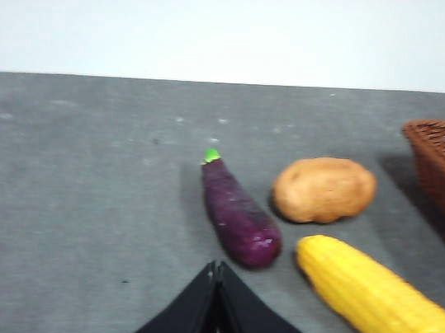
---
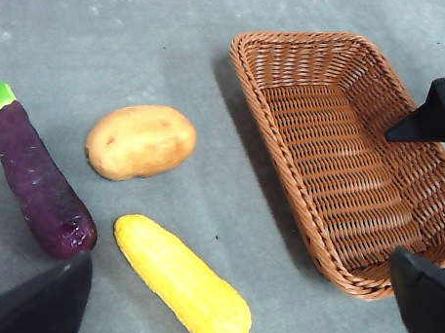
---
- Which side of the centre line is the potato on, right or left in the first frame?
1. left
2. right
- 2
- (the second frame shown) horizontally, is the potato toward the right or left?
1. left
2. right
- 1
